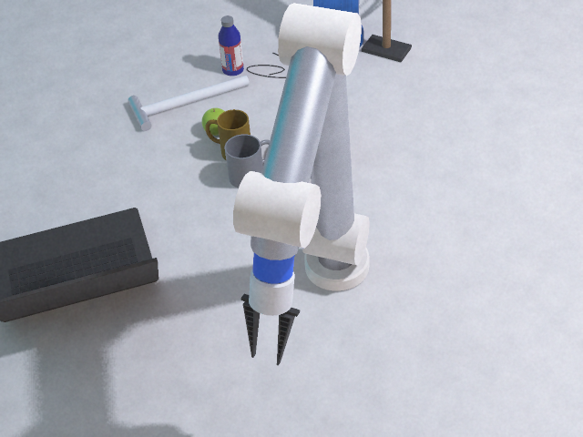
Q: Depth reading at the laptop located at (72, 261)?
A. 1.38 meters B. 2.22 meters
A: B. 2.22 meters
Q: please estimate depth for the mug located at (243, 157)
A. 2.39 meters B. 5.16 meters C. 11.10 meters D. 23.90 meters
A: A. 2.39 meters
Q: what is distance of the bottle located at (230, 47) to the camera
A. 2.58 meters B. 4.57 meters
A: A. 2.58 meters
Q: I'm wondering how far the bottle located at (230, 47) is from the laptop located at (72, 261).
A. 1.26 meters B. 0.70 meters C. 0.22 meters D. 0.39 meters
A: B. 0.70 meters
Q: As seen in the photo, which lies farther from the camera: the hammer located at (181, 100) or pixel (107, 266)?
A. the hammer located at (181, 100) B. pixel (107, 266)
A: A. the hammer located at (181, 100)
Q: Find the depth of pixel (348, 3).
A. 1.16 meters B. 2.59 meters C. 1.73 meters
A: B. 2.59 meters
